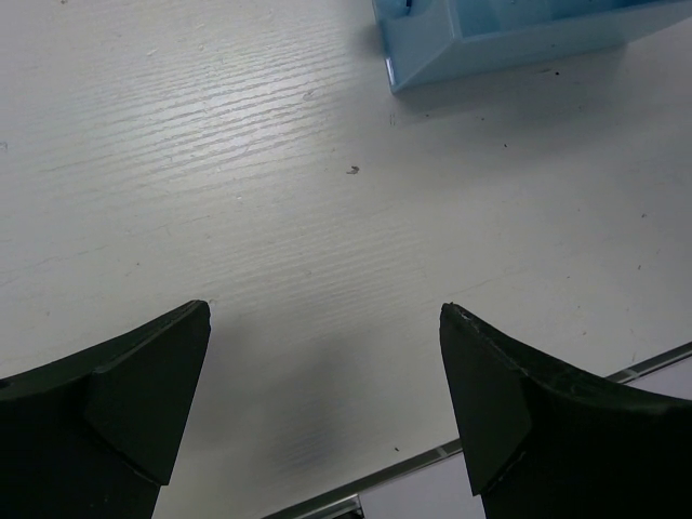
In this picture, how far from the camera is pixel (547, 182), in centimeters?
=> 26.6
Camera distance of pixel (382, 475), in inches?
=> 10.4
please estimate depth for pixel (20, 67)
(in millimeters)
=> 200
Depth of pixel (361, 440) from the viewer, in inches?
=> 10.2
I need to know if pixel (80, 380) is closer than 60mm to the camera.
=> no
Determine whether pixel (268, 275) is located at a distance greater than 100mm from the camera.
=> yes
